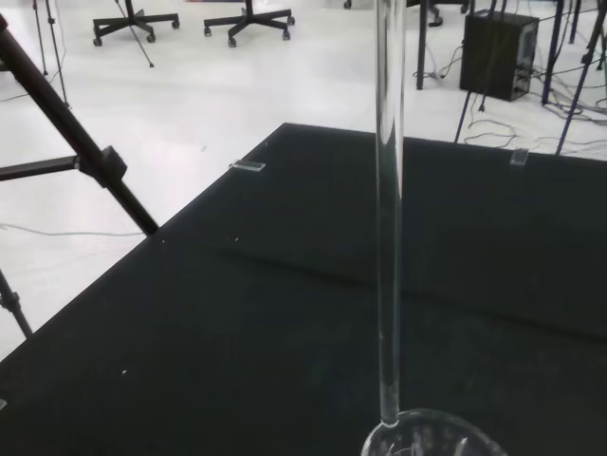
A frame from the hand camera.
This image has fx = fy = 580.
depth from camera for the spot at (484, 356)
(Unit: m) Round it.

The camera is 0.46 meters from the spot at (484, 356).

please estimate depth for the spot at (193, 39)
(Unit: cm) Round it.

The camera is 397 centimeters from the spot at (193, 39).

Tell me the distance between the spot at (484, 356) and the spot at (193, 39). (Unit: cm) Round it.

About 388 centimeters.

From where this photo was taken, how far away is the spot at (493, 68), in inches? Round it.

It's 108 inches away.

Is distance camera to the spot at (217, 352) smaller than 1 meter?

Yes

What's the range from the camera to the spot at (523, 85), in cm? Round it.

Approximately 279 centimeters.

